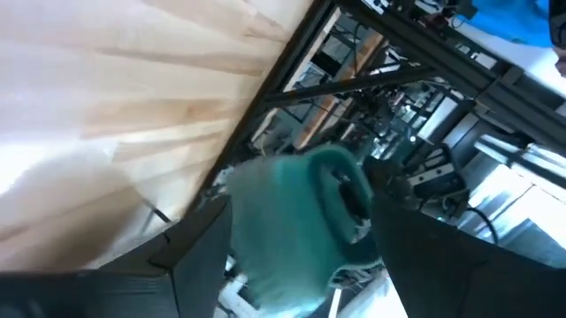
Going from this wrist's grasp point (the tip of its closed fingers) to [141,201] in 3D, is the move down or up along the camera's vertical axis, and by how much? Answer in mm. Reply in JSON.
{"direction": "down", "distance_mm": 52}

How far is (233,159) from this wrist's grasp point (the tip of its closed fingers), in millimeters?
513

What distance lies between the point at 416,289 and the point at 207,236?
0.06 meters

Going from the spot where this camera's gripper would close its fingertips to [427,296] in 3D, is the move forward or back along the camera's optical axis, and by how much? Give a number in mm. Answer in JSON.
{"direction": "back", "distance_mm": 32}

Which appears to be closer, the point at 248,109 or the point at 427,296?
the point at 427,296

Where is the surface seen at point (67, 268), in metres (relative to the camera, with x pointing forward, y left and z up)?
(0.388, 0.290, -0.152)

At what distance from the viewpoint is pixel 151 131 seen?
0.35 m

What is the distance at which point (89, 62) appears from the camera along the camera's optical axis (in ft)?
0.72

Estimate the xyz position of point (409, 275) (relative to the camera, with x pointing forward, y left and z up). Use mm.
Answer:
(84, -37, -35)

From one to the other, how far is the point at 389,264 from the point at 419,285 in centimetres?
1.8

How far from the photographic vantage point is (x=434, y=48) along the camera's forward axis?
43.6cm

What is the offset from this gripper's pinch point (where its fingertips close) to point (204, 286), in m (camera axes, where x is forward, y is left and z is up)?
(-0.034, 0.031, -0.015)

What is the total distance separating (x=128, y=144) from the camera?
1.066 feet

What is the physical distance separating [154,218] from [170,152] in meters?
0.18

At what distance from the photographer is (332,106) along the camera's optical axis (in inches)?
62.54

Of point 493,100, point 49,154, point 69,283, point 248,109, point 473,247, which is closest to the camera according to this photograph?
point 69,283

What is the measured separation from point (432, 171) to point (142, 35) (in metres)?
0.32

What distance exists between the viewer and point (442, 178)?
0.32 metres

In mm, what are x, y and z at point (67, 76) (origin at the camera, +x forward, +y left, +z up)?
(212, 159, 59)

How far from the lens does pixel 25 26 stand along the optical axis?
0.17 metres

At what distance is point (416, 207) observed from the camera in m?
0.32

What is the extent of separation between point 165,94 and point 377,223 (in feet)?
0.94

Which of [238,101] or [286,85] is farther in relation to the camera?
[286,85]

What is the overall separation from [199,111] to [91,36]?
206mm

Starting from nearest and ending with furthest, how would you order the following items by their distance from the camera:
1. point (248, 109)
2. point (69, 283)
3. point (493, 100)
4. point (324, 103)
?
1. point (69, 283)
2. point (493, 100)
3. point (248, 109)
4. point (324, 103)

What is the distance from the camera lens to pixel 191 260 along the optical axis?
0.214ft

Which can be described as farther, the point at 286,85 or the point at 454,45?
the point at 286,85
